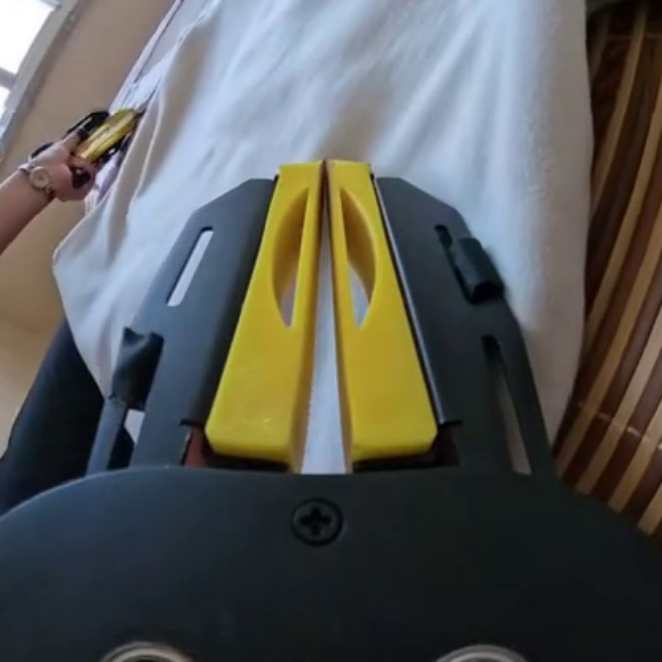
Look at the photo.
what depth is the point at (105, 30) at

1.30 m

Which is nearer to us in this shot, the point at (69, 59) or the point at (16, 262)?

The point at (69, 59)

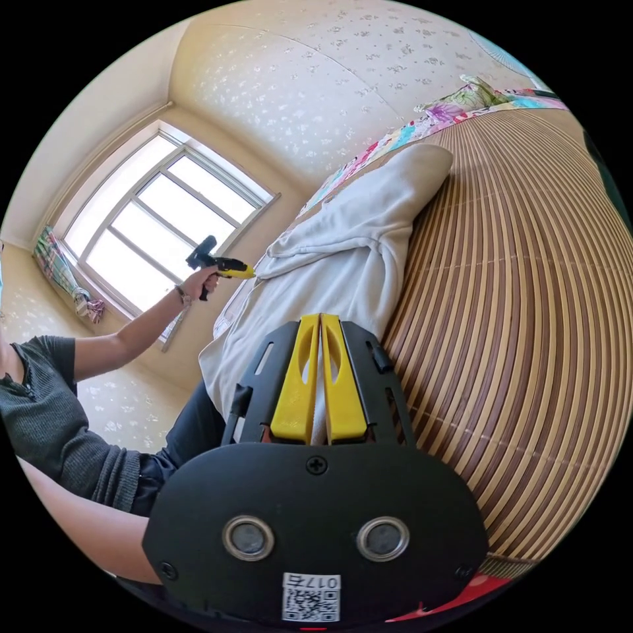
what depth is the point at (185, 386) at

1.58 m

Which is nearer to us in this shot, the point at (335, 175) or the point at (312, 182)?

The point at (335, 175)

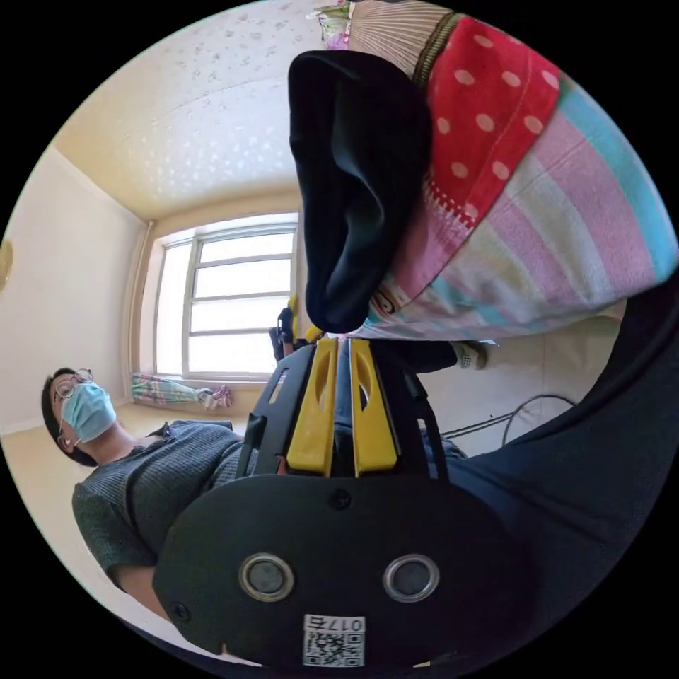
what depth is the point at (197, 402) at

1.79 m

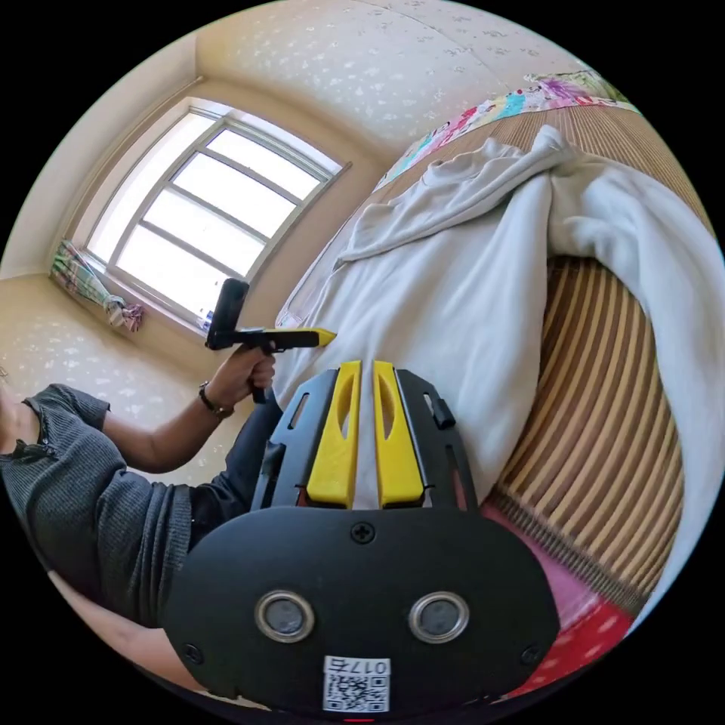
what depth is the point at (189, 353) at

1.45 m

